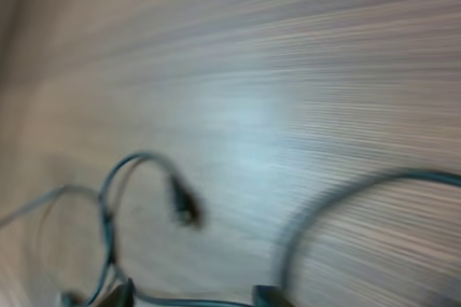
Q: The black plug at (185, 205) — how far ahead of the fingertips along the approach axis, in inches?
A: ~7.7 inches
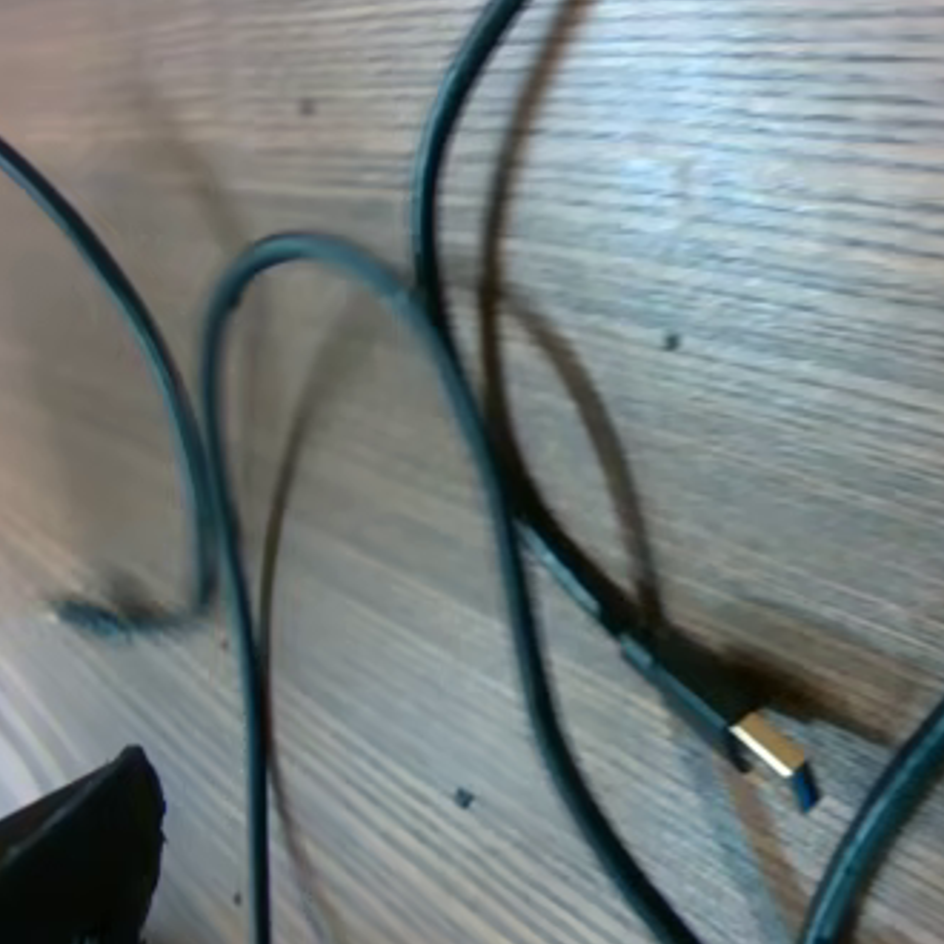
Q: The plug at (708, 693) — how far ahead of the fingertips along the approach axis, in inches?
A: ~1.8 inches
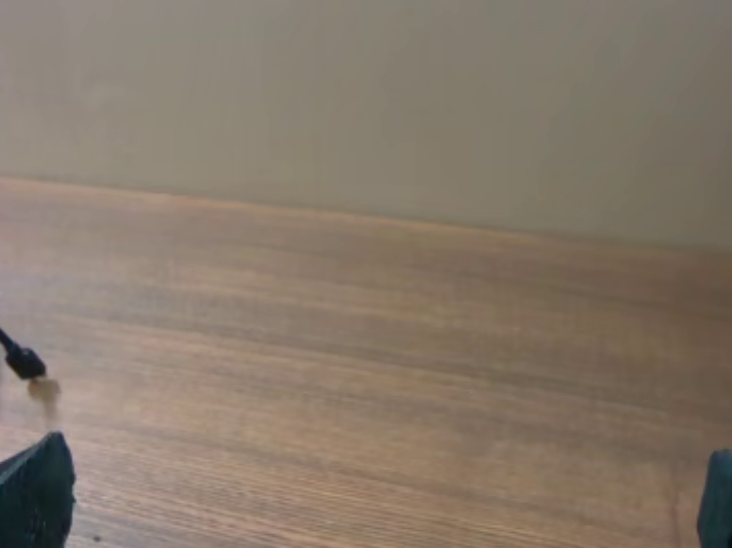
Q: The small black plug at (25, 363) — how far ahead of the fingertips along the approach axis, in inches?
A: ~10.3 inches
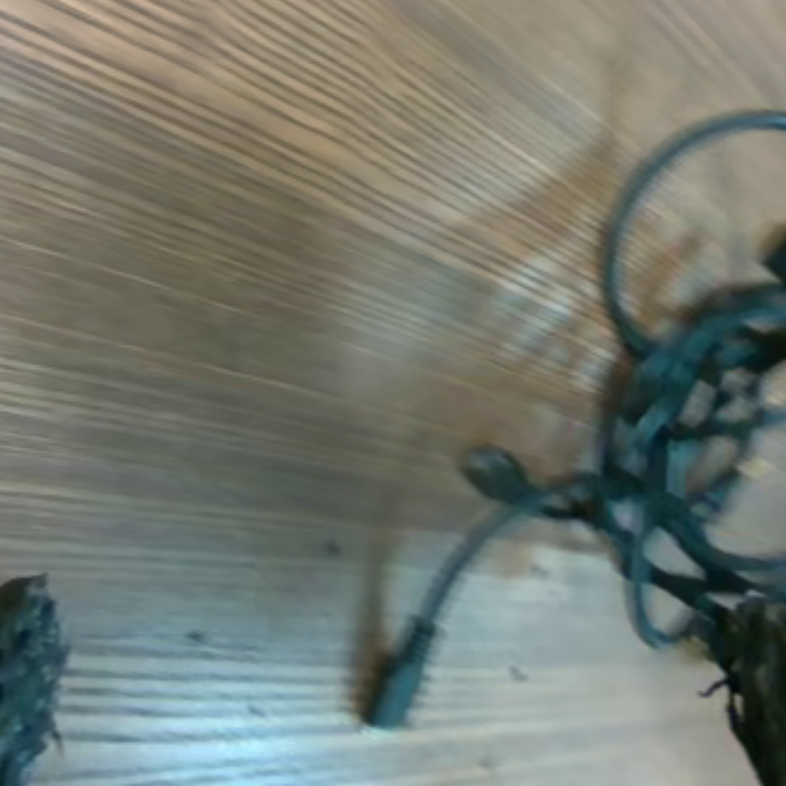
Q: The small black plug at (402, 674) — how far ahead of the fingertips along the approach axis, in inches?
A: ~4.3 inches
